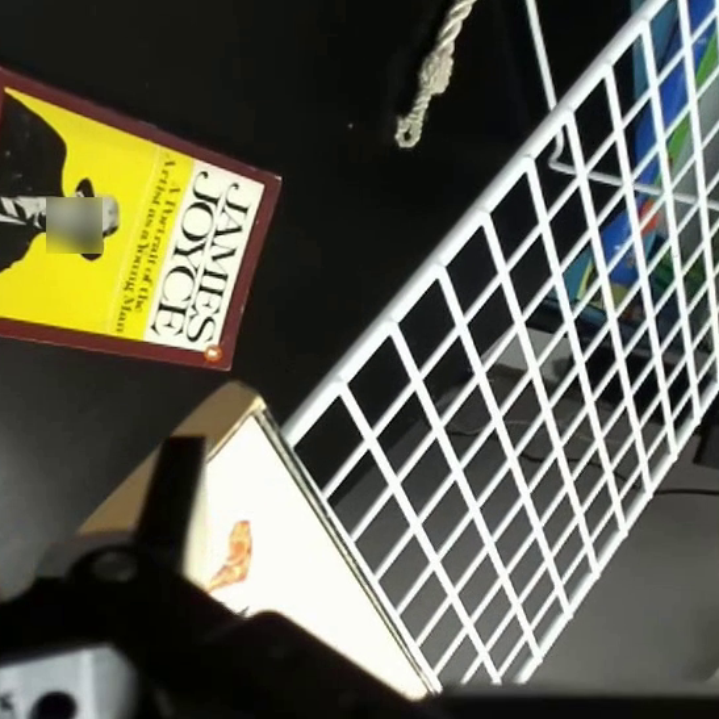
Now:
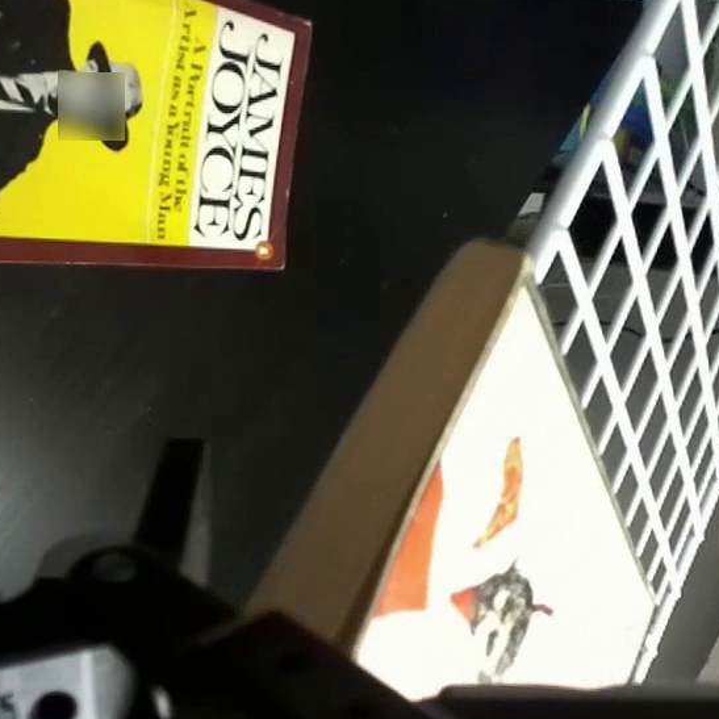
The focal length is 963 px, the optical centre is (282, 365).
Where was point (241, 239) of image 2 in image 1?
[192, 341]
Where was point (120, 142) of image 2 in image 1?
[95, 254]
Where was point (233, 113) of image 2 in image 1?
[199, 241]
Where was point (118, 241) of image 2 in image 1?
[83, 329]
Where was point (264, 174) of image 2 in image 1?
[222, 292]
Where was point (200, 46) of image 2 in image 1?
[175, 188]
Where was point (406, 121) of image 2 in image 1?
[372, 262]
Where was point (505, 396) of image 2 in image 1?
[231, 486]
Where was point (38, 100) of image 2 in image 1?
[30, 216]
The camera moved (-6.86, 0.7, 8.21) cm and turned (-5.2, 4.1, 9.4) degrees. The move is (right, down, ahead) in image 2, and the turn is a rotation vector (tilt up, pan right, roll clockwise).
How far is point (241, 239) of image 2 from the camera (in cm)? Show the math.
Match in image 1: (192, 341)
Lens distortion: small
Without the rotation = (192, 341) rotated by (5.2, -4.1, -9.4) degrees = (111, 274)
Shift in x = 111 - 241 = -130 px
Pixels from centre = 111 - 282 = -171 px
Depth = (focal length * move right - pixels from centre * move ahead) / shift = (963 * (-6.86) - (-171) * 8.21) / (-130) = (-6606.18 - (-1403.91)) / (-130) = -5202.27 / (-130) = 40.0 cm
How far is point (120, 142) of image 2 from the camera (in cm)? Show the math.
Match in image 1: (95, 254)
Lens distortion: small
Without the rotation = (95, 254) rotated by (5.2, -4.1, -9.4) degrees = (-4, 201)
Shift in x = -4 - 120 = -124 px
Pixels from centre = -4 - 282 = -286 px
Depth = (focal length * move right - pixels from centre * move ahead) / shift = (963 * (-6.86) - (-286) * 8.21) / (-124) = (-6606.18 - (-2348.06)) / (-124) = -4258.12 / (-124) = 34.3 cm
